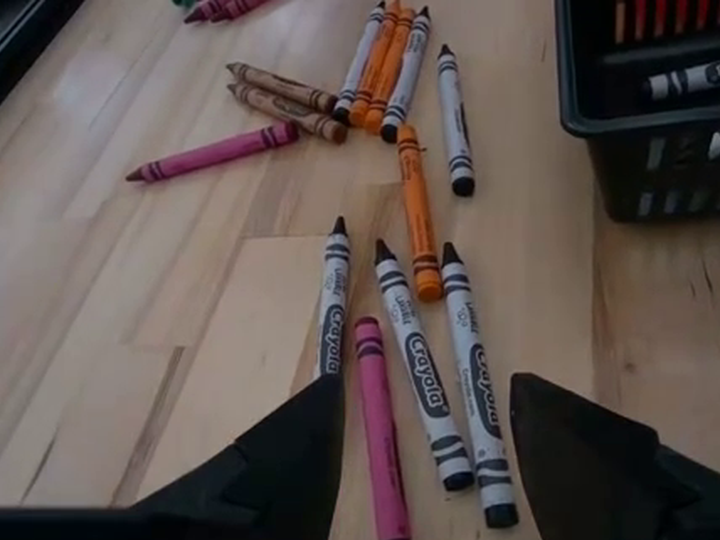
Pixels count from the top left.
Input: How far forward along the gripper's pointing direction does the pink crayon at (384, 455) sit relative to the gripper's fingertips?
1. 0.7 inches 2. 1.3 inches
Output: 2
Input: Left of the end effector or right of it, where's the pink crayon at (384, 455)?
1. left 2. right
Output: 1
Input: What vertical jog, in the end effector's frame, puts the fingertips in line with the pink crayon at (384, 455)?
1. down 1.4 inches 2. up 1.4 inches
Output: 1
